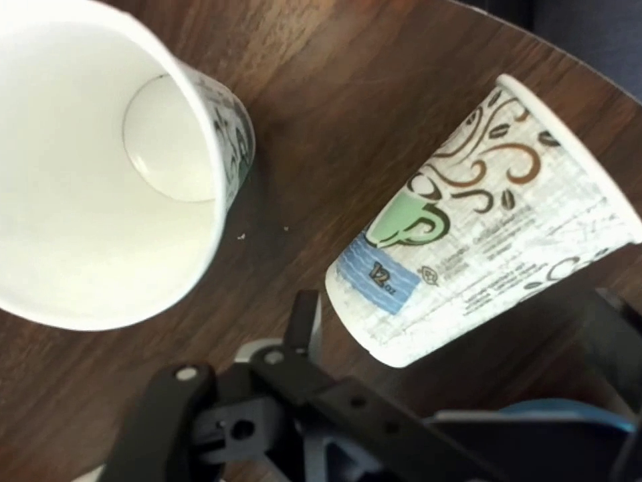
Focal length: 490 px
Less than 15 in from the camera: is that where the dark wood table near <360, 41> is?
Yes
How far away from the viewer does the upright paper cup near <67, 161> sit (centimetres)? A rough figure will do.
Approximately 20 cm.
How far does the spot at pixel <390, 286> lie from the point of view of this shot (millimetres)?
Roughly 184 mm.
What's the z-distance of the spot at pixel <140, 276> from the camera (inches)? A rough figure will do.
It's 7 in away.
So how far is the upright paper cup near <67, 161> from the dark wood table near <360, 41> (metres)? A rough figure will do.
Roughly 0.13 m in a straight line.
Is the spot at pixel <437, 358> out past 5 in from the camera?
Yes
